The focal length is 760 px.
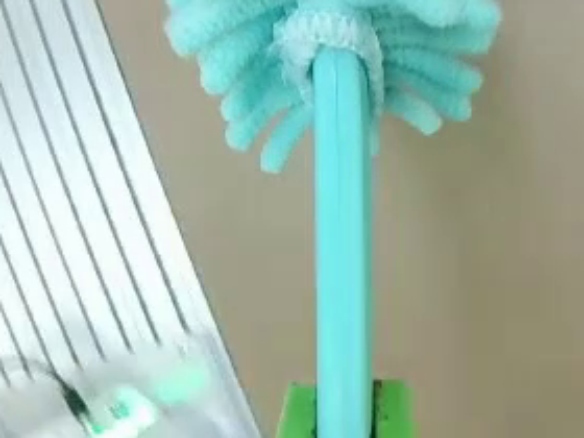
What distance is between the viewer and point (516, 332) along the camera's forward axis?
0.396 m

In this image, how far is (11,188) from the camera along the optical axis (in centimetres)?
63.6

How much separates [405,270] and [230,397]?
255 mm

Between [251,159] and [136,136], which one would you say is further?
[136,136]

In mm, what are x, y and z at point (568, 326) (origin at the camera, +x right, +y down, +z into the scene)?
(150, 59, 387)

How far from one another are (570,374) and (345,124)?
1.042ft

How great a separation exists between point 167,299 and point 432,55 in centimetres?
49.2

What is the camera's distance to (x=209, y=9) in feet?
0.440

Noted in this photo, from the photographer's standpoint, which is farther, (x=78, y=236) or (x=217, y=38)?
(x=78, y=236)

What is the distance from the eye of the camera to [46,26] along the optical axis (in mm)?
597

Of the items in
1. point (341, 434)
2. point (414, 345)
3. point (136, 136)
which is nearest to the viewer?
point (341, 434)

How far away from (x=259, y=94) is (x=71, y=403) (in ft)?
1.699

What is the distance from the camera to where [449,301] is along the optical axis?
0.403 m

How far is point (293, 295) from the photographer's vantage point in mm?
428

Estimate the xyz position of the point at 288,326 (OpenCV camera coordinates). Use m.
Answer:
(-0.002, 0.062, 0.433)

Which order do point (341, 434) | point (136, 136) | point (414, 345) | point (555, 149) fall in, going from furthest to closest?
point (136, 136) > point (414, 345) > point (555, 149) > point (341, 434)

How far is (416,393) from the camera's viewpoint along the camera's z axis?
0.419m

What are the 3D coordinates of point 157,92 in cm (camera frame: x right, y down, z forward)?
(-7.8, -7.3, 42.8)

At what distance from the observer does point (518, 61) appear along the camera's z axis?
0.368 m

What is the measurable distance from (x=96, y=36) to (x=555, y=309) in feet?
1.348

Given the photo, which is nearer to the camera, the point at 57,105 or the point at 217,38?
the point at 217,38

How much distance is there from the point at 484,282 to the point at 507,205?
0.044 metres

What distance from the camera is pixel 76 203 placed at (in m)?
0.618
